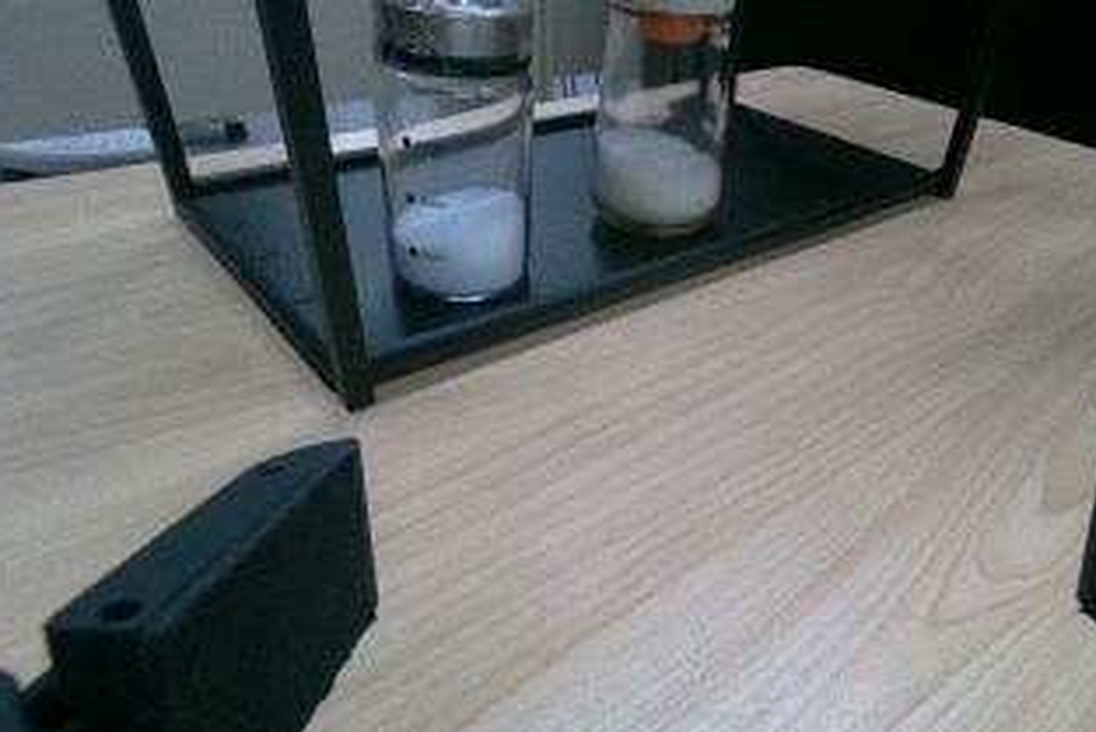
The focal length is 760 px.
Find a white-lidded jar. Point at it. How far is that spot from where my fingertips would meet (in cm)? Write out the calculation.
Where the fingertips would meet: pixel (709, 472), depth ≈ 11.4 cm
White-lidded jar: pixel (663, 85), depth ≈ 33.6 cm
Forward = object depth − fingertip depth = 33.6 − 11.4 = 22.2 cm
Right of the fingertips ≈ -0.1 cm
Down from the fingertips ≈ -15.6 cm
Straight-line distance = √(forward² + right² + down²) = √(22.2² + (-0.1)² + (-15.6)²) = 27.1 cm
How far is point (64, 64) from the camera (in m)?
1.244
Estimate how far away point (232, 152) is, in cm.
44.4
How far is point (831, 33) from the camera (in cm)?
100.8
